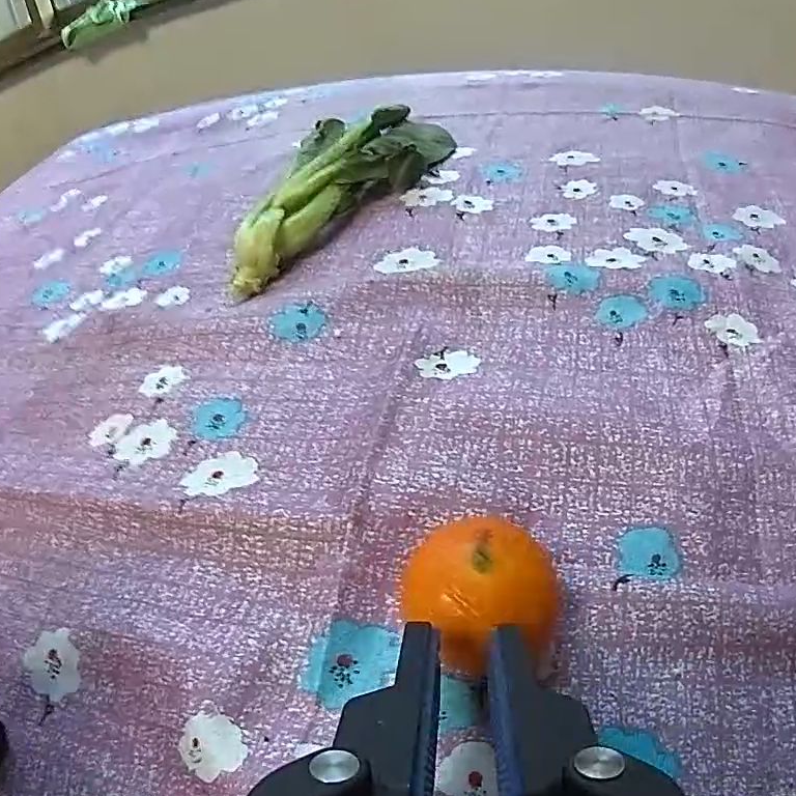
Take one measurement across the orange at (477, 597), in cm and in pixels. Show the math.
Actual size ≈ 3.4 cm
Opposite edges: (399, 611), (562, 582)
Apparent size = √((562 - 399)² + (611 - 582)²) = 166 px
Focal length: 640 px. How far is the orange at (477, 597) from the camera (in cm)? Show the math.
Depth = focal length × actual size / apparent size = 640 × 3.4 / 166 = 13.1 cm
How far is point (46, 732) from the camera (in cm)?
13.5
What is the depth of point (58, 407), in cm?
22.4
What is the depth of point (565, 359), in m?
0.20
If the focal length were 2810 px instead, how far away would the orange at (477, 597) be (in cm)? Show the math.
Depth = focal length × actual size / apparent size = 2810 × 3.4 / 166 = 57.6 cm
